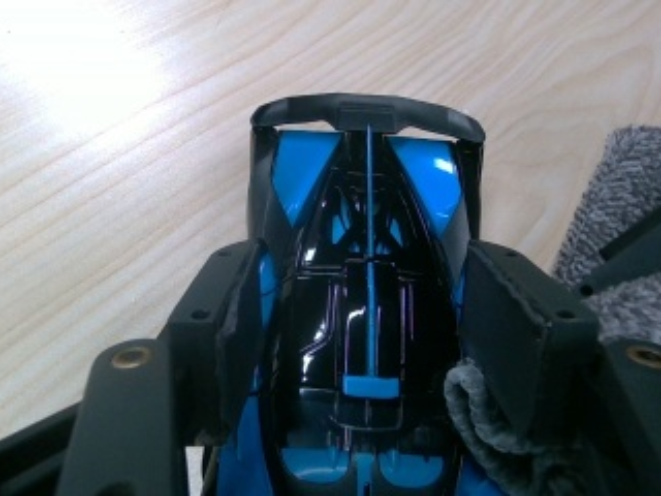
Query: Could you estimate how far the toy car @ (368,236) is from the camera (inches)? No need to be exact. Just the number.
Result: 4
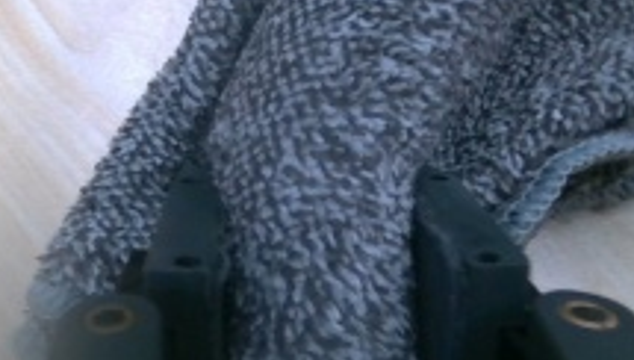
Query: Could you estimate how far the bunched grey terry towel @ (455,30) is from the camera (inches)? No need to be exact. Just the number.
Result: 4
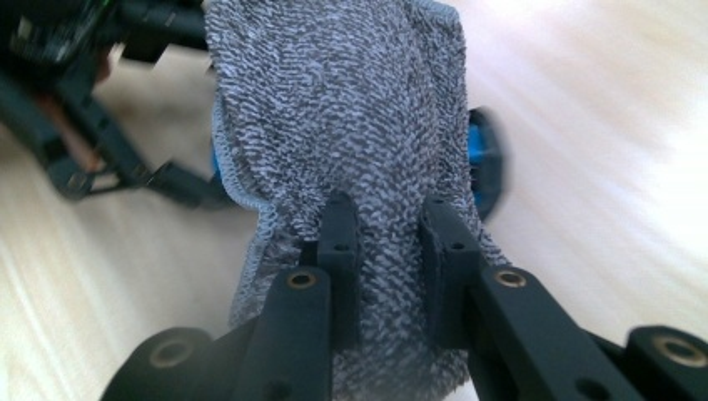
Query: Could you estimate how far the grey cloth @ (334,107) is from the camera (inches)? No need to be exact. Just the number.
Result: 4
